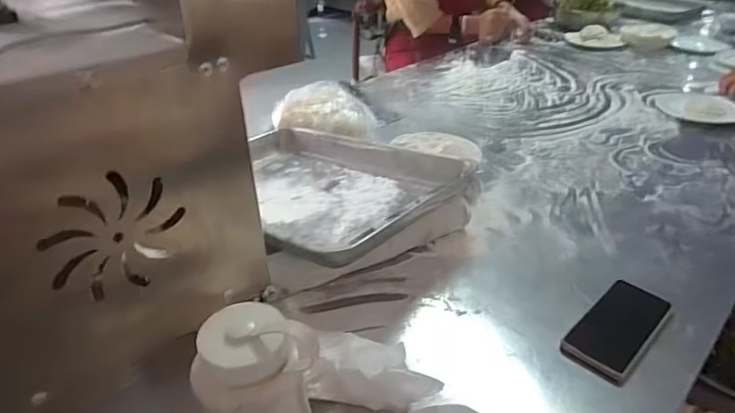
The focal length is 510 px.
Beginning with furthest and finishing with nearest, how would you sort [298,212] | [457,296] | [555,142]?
[555,142]
[298,212]
[457,296]

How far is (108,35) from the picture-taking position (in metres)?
0.453

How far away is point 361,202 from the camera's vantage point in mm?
815

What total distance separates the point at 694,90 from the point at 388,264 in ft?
2.744

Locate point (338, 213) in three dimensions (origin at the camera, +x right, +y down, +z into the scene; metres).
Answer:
(-0.045, 0.011, 0.790)

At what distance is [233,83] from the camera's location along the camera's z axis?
478 mm

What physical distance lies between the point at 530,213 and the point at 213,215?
1.762 feet

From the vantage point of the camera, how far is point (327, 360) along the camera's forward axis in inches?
22.15

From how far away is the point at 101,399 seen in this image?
53.7 centimetres

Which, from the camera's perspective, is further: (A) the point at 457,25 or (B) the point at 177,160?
(A) the point at 457,25

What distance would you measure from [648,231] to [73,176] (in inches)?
30.28

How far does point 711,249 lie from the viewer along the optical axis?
29.07 inches

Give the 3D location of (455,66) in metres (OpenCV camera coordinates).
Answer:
(0.257, -0.409, 1.500)

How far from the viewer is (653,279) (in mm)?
702

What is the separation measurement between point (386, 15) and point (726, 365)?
4.537ft

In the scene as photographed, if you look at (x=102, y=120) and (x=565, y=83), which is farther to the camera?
(x=565, y=83)

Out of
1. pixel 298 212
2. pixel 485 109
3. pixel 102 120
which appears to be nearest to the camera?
pixel 102 120

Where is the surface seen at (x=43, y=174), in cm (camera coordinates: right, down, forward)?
(-25.2, -2.5, 39.9)

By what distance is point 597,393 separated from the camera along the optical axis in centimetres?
55.0

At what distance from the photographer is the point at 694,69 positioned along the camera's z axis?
4.118ft

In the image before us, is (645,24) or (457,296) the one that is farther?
(645,24)

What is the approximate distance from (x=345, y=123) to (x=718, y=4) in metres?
1.044

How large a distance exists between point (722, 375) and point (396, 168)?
61.9cm
